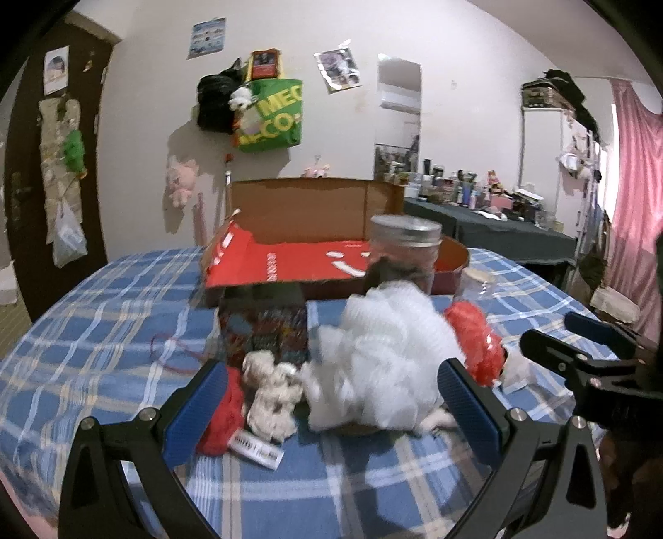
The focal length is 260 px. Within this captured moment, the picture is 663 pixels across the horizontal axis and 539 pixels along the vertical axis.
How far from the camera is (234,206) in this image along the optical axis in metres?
0.463

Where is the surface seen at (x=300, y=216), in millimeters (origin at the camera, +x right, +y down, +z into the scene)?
(-65, -147, 505)

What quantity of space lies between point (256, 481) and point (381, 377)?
0.101 metres

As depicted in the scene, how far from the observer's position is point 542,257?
103.9 centimetres

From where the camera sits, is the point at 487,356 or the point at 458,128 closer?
the point at 487,356

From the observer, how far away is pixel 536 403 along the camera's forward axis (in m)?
0.159

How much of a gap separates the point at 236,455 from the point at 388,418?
101mm

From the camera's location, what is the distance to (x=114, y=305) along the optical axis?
0.265 meters

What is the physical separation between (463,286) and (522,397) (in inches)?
5.03

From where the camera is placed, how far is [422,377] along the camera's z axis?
0.125m

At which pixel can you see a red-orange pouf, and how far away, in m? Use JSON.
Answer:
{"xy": [477, 344], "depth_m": 0.155}

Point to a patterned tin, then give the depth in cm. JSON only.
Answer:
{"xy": [265, 332], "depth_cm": 18.7}

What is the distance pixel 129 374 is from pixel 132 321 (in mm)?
103

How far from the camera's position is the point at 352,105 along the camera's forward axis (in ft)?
3.802

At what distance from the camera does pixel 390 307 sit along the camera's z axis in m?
0.148

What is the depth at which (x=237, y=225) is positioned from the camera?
480 millimetres

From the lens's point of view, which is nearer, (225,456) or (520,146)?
(225,456)

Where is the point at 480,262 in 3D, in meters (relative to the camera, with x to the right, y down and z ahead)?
(0.331, -0.056, 0.496)

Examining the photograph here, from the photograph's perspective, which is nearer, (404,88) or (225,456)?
(225,456)

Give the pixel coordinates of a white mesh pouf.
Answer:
(385, 365)
